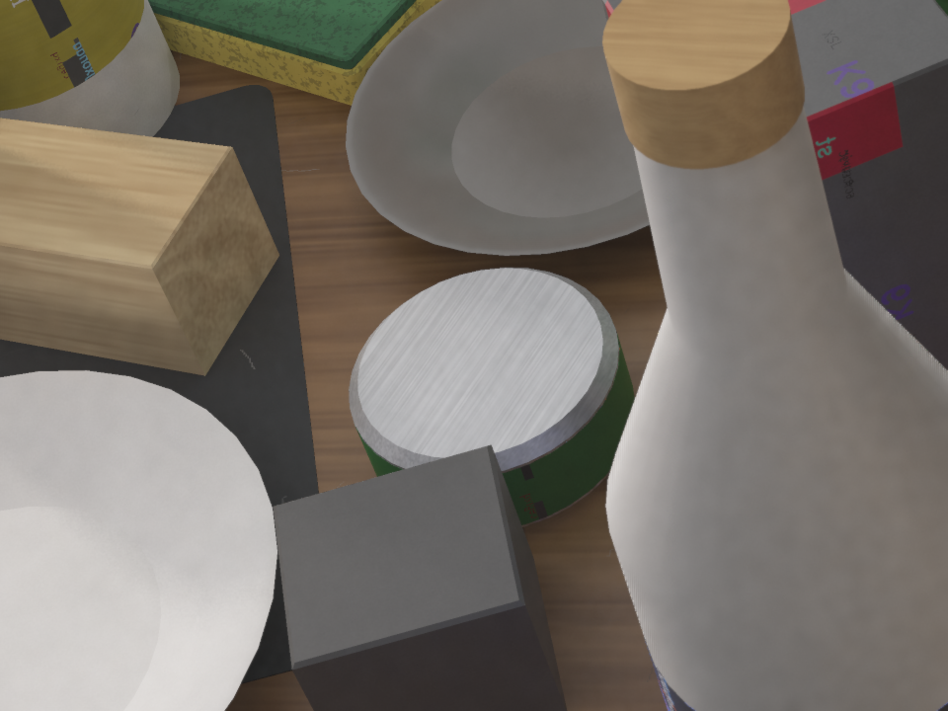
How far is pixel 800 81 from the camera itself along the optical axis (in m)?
0.367

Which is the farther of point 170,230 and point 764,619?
point 170,230

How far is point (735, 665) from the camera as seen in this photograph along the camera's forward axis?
0.432m

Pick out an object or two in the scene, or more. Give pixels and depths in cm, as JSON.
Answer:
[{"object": "block", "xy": [417, 593], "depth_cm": 61.6}]

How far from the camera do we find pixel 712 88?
1.158 ft

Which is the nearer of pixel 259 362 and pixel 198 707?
pixel 198 707

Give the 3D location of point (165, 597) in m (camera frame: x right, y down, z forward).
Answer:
(-0.095, 0.075, 0.706)

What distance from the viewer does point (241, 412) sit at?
758 mm

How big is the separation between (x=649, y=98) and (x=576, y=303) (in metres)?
0.348

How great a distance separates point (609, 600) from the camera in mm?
670

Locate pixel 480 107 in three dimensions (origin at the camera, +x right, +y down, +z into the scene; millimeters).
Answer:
(2, -89, 827)

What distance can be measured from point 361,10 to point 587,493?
0.787ft

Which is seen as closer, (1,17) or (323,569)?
(323,569)

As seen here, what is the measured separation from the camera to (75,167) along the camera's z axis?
30.67 inches

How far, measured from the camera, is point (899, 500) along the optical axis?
0.412m

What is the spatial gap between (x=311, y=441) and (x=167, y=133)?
0.179 meters

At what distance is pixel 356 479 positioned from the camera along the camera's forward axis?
726 millimetres

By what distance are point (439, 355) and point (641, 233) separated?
10.2 cm
